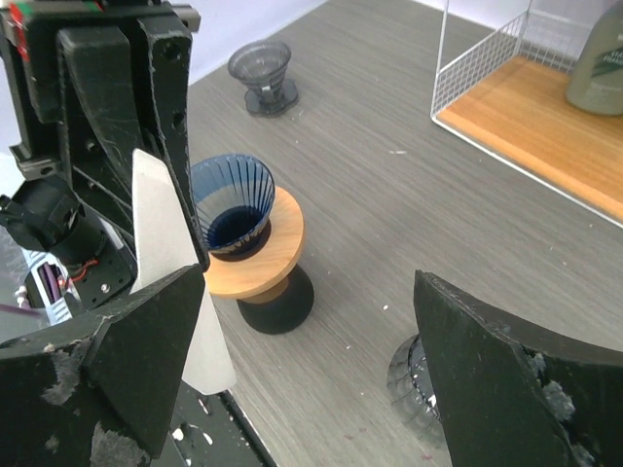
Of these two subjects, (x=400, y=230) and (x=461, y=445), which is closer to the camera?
(x=461, y=445)

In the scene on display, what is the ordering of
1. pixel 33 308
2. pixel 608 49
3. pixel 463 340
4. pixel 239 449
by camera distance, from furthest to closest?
pixel 33 308 > pixel 608 49 > pixel 239 449 > pixel 463 340

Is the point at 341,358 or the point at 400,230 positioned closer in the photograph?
the point at 341,358

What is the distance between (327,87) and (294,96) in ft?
0.207

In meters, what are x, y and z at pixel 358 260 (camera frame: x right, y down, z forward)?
(0.056, 0.033, 0.469)

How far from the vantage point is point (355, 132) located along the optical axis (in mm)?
590

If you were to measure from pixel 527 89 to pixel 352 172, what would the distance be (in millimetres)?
292

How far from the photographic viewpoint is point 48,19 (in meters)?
0.133

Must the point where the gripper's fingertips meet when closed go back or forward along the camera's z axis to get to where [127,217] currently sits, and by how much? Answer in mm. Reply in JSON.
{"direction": "forward", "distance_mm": 56}

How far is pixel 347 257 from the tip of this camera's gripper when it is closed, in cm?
32.8

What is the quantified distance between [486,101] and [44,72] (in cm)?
56.6

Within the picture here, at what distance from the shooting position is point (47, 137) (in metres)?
0.186

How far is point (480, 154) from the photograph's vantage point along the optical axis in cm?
52.5

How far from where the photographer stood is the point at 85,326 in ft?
0.281

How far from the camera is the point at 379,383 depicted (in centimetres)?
38.8

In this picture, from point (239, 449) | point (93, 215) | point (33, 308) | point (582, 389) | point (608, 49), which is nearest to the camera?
point (582, 389)

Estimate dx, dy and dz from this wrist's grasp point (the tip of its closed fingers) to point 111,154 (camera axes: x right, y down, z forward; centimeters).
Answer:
(-8.4, -5.2, 1.4)

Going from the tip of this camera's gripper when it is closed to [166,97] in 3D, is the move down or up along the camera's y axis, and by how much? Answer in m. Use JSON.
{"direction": "up", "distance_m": 0.079}

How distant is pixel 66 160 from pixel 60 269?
438 mm

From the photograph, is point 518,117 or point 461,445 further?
point 518,117

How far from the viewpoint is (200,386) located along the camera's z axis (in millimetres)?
178

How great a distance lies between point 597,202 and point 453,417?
45.7 cm

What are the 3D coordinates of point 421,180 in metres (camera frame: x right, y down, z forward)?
(0.147, -0.072, 0.518)

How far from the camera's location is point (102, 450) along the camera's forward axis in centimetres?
8.3

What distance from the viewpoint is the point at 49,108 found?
0.159 m

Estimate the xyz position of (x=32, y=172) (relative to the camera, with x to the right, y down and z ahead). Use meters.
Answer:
(-0.141, -0.031, 0.190)

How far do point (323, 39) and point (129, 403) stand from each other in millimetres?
782
